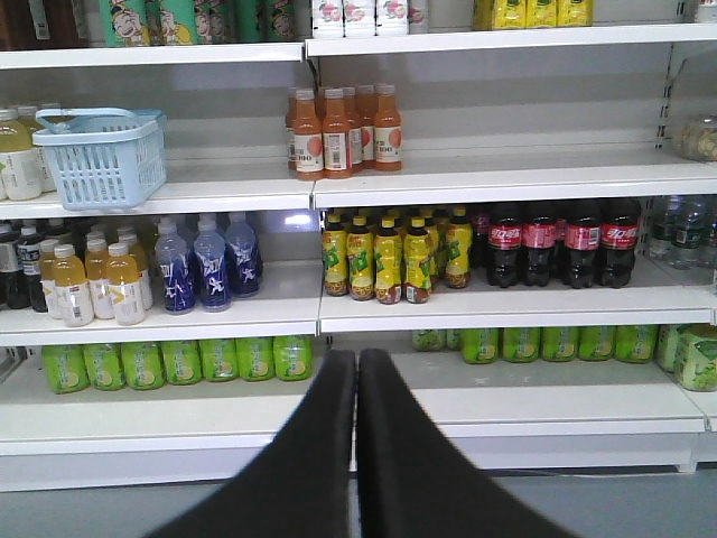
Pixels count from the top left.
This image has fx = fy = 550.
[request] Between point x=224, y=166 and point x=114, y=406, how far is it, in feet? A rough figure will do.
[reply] Roughly 2 feet.
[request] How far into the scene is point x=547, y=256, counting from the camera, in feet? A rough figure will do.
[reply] Roughly 4 feet.
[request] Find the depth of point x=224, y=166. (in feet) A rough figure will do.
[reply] Roughly 5 feet.
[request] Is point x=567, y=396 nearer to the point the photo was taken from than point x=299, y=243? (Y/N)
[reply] Y.
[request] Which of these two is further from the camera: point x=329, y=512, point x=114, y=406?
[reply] Point x=114, y=406.
